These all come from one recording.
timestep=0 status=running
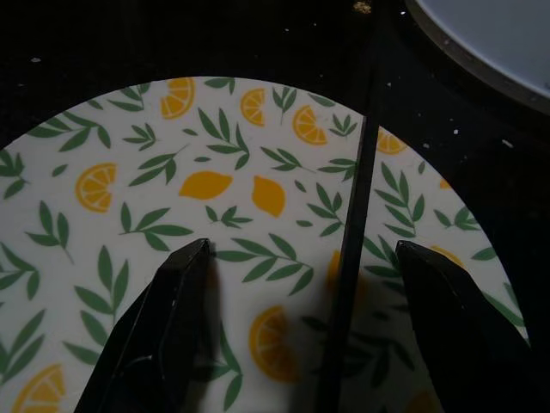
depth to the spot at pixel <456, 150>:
15.7 centimetres.
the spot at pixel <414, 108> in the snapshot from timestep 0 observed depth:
16.9 centimetres.
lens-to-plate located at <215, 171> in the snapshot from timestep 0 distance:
12.9 centimetres.
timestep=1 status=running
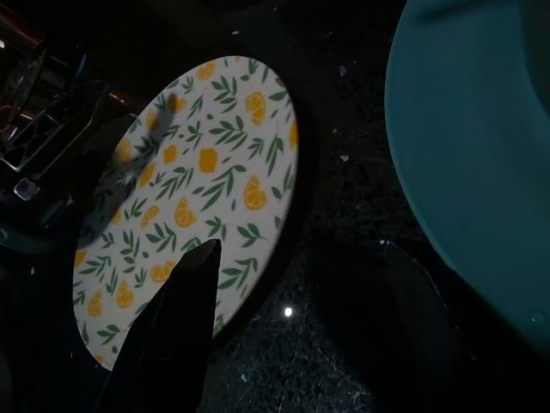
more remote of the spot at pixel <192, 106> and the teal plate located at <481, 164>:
The spot at pixel <192, 106>.
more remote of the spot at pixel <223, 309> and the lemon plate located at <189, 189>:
The lemon plate located at <189, 189>.
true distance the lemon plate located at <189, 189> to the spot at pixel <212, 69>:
8.6 centimetres.
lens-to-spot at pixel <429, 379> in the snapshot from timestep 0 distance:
9.1 centimetres.
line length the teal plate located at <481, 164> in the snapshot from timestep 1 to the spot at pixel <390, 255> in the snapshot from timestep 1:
3.8 centimetres.
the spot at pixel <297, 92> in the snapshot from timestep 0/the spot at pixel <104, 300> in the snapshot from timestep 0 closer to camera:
The spot at pixel <104, 300> in the snapshot from timestep 0.
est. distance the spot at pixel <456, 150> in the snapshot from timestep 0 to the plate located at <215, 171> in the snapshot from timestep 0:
10.9 centimetres.
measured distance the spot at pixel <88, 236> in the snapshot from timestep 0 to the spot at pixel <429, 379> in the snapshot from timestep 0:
10.8 centimetres.
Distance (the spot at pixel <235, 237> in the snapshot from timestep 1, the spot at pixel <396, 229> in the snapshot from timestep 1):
7.8 centimetres.
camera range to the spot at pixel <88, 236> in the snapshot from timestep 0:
11.0 centimetres.
